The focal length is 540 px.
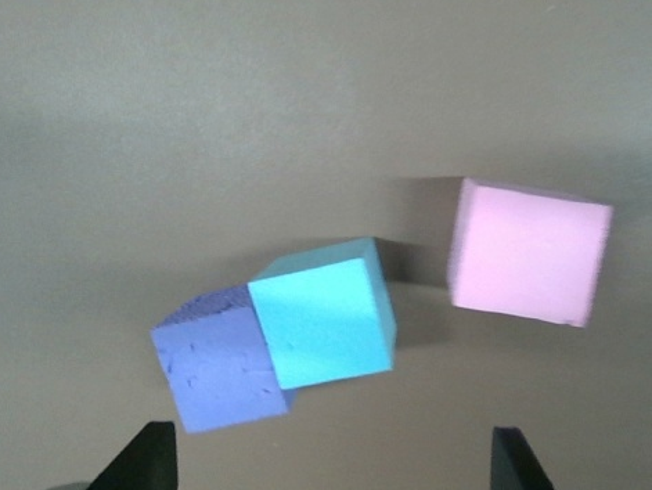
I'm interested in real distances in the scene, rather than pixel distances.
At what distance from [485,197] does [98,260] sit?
0.786 ft

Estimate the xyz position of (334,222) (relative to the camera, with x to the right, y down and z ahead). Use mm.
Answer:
(5, -13, 319)

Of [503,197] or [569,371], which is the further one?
[569,371]

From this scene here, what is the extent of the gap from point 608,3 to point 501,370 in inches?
8.45

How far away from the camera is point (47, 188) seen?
1.119 ft

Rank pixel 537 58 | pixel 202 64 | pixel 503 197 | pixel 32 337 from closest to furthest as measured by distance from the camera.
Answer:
pixel 503 197 < pixel 537 58 < pixel 202 64 < pixel 32 337

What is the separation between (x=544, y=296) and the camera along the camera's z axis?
249mm

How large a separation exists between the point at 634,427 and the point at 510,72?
0.745 feet

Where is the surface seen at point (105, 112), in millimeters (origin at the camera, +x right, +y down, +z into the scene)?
(-129, -78, 326)

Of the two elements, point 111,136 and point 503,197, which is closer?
point 503,197

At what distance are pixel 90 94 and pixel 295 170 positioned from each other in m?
0.128

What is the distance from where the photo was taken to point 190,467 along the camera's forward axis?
1.199ft

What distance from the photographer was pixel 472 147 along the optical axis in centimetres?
29.8

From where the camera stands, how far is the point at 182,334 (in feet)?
0.929

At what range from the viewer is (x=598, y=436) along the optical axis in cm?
31.8

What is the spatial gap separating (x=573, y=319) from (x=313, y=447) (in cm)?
18.8

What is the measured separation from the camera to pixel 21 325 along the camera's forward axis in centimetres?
36.3

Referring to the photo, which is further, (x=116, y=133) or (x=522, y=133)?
(x=116, y=133)

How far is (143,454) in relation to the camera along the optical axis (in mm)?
133

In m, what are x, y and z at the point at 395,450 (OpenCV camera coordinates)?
(0.045, 0.132, 0.341)

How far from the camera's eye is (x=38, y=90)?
329 millimetres

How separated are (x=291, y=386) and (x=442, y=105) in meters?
0.173

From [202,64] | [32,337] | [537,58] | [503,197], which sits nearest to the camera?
[503,197]
